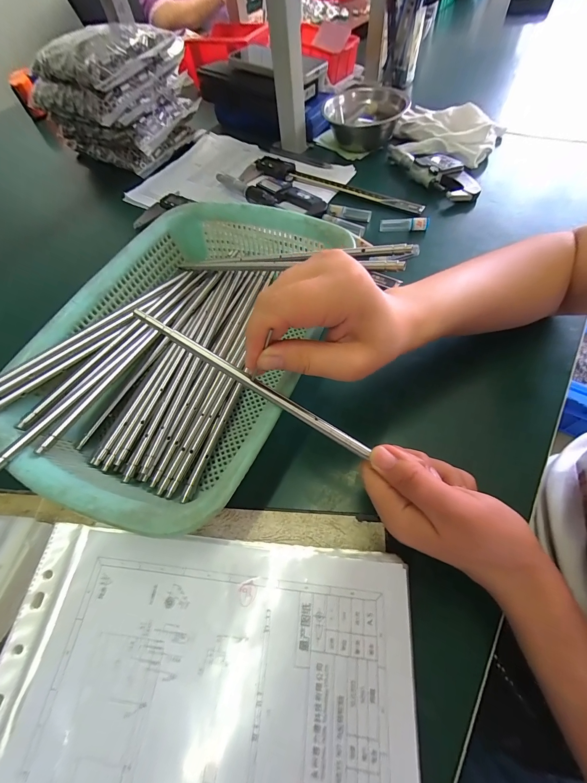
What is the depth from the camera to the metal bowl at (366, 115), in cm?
49.6
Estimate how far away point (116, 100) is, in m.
0.441
